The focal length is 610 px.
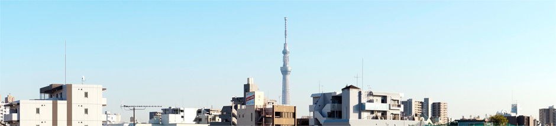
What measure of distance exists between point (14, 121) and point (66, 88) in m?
7.85

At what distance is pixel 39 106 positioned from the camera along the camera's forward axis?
3071 inches

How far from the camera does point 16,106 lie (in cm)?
7912

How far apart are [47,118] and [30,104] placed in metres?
2.68

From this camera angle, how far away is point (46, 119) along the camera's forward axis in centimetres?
7806

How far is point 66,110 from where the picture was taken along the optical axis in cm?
7944

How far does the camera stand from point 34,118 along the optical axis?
7750 cm

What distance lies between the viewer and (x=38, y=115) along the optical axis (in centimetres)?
7781

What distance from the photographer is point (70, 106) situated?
79.8m

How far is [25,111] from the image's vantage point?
7725cm

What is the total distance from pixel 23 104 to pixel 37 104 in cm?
161

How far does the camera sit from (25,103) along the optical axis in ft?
254

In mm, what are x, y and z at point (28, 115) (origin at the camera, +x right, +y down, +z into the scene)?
(-31818, 6643, 77500)

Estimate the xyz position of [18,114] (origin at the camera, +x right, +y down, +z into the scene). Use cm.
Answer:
(-3342, 662, 7806)

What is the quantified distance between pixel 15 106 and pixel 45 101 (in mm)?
5071

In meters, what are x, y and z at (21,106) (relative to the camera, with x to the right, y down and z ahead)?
(-32.49, 5.55, 76.94)
